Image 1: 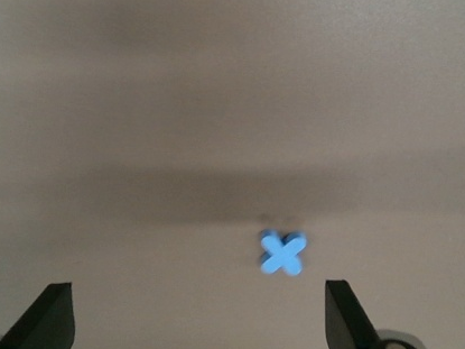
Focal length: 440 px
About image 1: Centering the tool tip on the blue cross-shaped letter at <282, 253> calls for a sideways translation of 0.042 metres right.
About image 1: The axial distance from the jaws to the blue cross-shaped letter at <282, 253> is 0.076 metres.
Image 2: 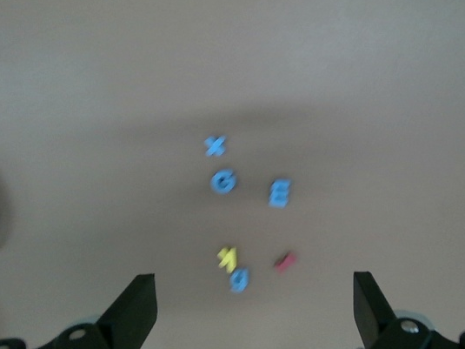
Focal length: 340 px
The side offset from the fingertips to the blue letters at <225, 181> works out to 0.061 metres left.
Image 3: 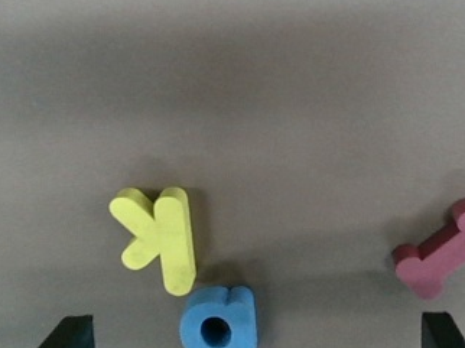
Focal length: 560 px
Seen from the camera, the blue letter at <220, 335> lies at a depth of 0.180 metres.
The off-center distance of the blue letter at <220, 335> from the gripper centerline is 0.013 metres left.
